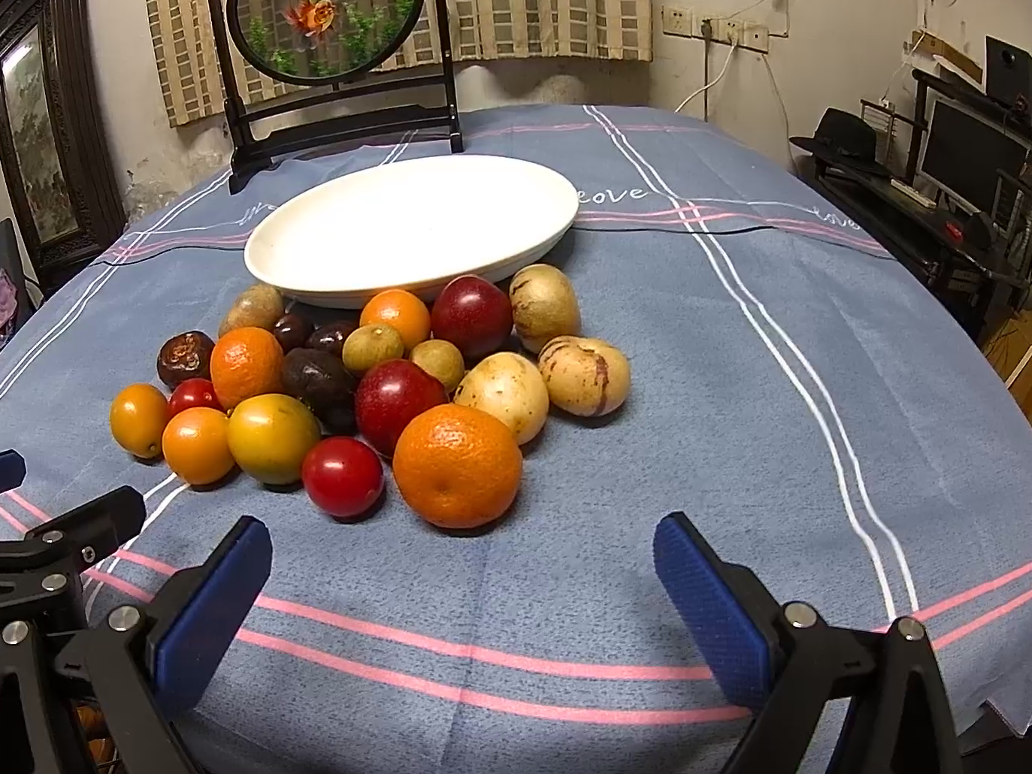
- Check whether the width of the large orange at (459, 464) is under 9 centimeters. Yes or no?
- Yes
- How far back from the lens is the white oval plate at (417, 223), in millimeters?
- 370 millimeters
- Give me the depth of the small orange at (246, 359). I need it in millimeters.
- 202 millimeters
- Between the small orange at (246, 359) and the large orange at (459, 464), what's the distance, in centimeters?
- 12.2 centimeters
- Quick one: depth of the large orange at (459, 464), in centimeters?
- 14.7 centimeters
